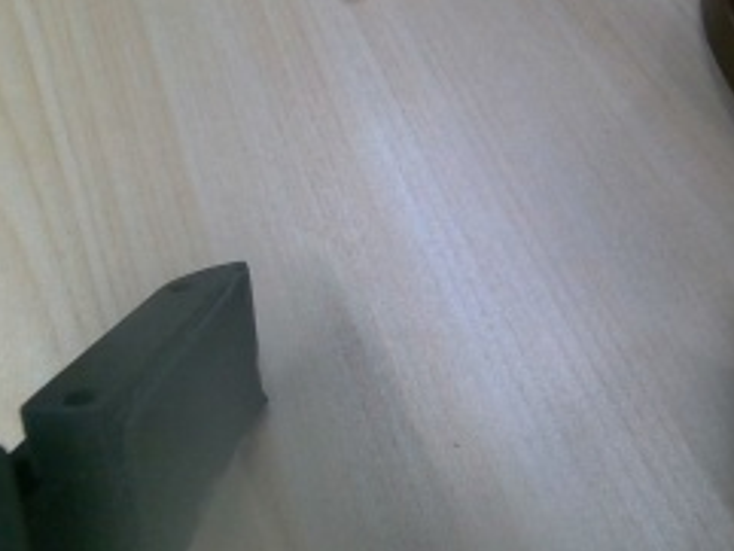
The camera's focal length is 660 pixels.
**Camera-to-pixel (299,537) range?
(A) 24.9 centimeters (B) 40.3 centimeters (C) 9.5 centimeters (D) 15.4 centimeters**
C

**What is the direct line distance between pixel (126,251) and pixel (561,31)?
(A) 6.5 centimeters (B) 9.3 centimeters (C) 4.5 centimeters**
B

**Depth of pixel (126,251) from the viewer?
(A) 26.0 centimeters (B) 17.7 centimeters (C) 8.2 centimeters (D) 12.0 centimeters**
D

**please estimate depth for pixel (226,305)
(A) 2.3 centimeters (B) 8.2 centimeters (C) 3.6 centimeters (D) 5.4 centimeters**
B

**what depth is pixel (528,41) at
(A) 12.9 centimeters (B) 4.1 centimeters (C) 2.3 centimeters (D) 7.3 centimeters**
A

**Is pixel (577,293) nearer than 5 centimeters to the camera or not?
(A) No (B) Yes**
A

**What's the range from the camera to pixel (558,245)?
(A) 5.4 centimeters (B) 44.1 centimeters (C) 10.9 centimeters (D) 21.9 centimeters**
C

